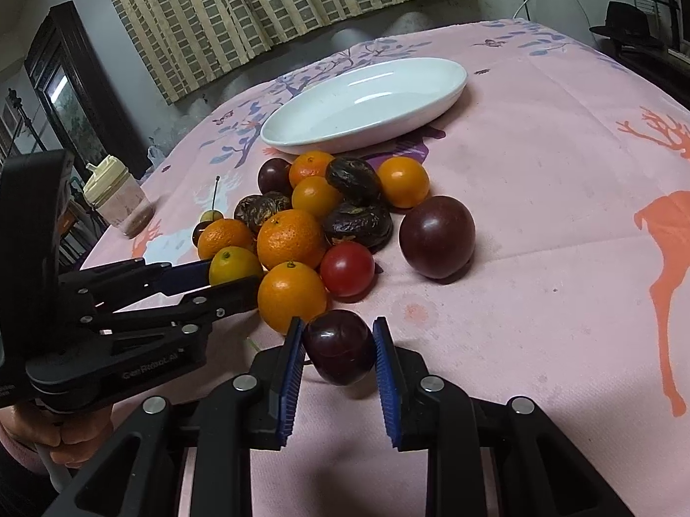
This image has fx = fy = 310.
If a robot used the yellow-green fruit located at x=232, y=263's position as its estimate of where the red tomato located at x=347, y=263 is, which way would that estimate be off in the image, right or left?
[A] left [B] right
[A]
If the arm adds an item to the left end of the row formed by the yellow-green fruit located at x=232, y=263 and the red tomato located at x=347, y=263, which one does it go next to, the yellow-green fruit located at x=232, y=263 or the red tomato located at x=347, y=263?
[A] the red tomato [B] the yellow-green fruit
[B]
